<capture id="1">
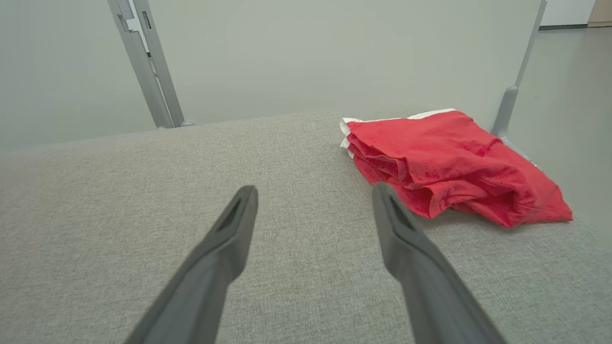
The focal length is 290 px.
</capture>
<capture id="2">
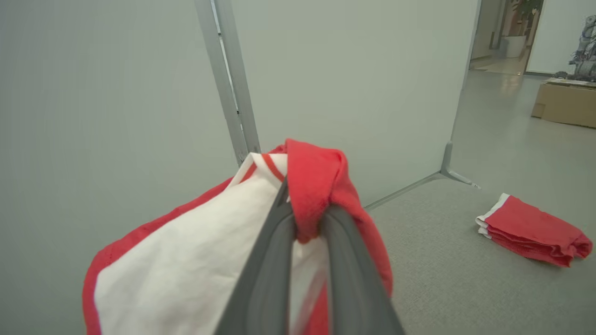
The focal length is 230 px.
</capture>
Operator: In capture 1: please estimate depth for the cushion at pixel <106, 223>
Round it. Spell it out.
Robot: twenty-five centimetres
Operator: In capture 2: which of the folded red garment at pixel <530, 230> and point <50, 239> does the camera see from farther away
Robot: point <50, 239>
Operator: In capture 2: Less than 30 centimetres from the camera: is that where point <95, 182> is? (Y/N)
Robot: N
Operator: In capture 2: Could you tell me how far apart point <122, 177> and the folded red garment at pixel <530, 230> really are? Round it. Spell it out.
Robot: eighty-six centimetres
